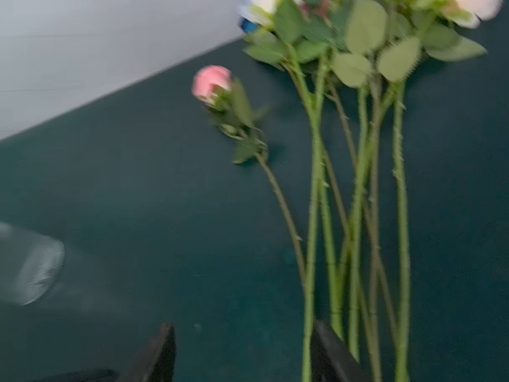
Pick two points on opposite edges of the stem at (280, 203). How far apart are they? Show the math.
True size: about 13.2 cm
Endpoints: (264, 159), (305, 273)
Apparent size = sqrt((305 - 264)^2 + (273 - 159)^2) = 121 px
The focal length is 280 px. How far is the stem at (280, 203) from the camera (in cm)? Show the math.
Depth = focal length * true size / apparent size = 280 * 13.2 / 121 = 30.5 cm
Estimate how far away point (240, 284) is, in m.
0.275
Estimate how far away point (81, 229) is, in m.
0.419
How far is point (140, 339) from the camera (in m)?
0.291
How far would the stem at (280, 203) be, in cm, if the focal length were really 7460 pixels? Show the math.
Depth = focal length * true size / apparent size = 7460 * 13.2 / 121 = 813.8 cm
